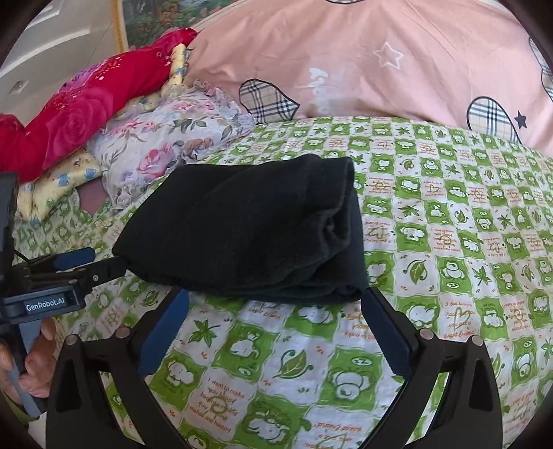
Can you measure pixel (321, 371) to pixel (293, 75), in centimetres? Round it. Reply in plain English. I'd say 50 cm.
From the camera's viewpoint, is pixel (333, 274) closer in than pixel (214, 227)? yes
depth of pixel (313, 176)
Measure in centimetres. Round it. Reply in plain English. 16 cm.
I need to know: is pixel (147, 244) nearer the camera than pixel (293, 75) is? yes
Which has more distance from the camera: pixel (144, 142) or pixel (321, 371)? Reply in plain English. I'd go with pixel (144, 142).
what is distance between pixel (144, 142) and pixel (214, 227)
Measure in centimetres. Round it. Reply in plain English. Roughly 40 cm in a straight line.
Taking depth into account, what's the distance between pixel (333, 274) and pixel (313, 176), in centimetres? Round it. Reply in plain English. Somewhere around 8 cm.
